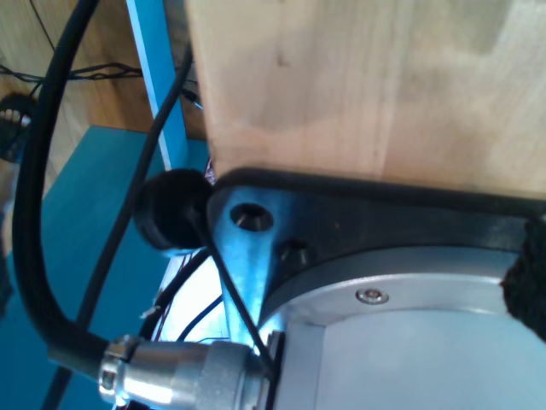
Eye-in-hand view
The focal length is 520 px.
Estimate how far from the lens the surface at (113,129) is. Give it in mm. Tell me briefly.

The surface at (113,129) is at a depth of 1365 mm.

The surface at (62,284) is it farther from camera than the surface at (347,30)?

Yes

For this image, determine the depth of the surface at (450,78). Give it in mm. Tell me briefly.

The z-distance from the camera to the surface at (450,78) is 102 mm.

